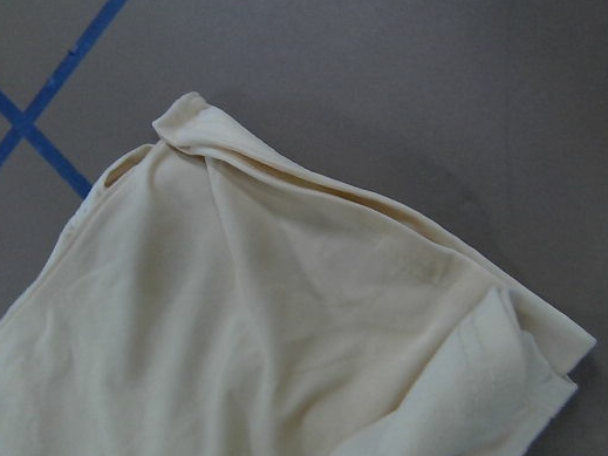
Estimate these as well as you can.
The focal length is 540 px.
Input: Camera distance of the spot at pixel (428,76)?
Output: 27 cm
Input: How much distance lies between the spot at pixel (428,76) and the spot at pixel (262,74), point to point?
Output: 9 cm
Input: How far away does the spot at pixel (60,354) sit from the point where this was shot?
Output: 30 cm
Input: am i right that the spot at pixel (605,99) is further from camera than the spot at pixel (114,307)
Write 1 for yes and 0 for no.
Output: 0
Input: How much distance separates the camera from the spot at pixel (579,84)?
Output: 25 cm
